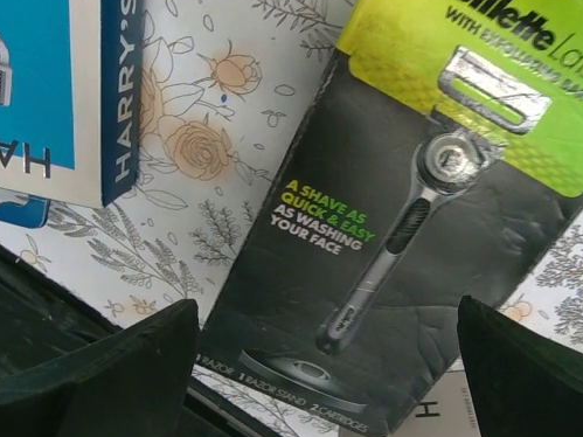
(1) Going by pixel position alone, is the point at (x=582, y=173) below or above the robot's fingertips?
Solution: In the picture, the point at (x=582, y=173) is above the robot's fingertips.
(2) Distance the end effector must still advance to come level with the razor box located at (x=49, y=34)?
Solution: Something like 7.6 cm.
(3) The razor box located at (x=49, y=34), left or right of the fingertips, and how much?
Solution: Approximately 9.7 cm to the left.
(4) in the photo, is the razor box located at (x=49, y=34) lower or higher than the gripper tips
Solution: In the photo, the razor box located at (x=49, y=34) appears higher than the gripper tips.
